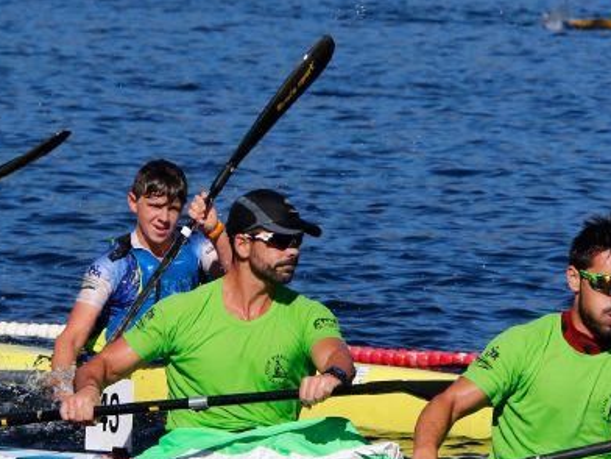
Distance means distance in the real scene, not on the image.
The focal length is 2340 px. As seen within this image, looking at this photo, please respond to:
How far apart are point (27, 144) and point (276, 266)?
2079 centimetres

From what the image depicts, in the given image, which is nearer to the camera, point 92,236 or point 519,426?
point 519,426

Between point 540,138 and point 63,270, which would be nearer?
point 63,270

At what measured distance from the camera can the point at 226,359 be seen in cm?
1295

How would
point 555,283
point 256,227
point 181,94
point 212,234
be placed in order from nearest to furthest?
point 256,227
point 212,234
point 555,283
point 181,94

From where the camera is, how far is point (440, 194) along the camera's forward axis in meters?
28.0

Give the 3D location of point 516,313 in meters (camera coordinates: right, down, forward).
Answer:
(1.86, 0.74, 20.72)

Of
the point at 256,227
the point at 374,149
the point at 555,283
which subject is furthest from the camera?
the point at 374,149

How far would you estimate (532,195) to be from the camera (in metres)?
28.0

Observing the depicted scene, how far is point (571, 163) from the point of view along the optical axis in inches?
1239

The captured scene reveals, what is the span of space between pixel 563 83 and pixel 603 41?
1077cm

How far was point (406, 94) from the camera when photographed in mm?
40377

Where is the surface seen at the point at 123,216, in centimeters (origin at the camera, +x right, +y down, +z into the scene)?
(-202, -15, 2598)

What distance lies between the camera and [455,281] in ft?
72.4

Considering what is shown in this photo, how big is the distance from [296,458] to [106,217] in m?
13.0

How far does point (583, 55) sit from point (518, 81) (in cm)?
619

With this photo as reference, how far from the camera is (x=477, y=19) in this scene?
60.3 m

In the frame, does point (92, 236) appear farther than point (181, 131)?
No

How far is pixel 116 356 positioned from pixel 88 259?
10.4m

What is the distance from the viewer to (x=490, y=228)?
2536 cm

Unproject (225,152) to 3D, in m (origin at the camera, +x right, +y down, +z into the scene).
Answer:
(-1.10, -1.05, 31.91)

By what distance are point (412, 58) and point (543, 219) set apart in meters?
22.3

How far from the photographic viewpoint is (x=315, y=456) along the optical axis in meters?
13.0
